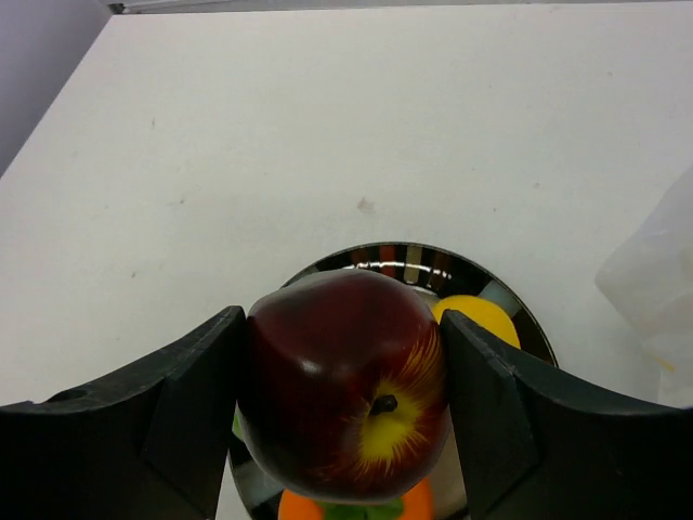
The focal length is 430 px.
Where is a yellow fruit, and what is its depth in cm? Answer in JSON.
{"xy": [474, 308], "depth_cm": 24.5}
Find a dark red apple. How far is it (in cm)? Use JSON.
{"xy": [342, 403], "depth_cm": 10.5}
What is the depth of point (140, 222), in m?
0.42
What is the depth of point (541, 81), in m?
0.37
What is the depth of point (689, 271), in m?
0.28
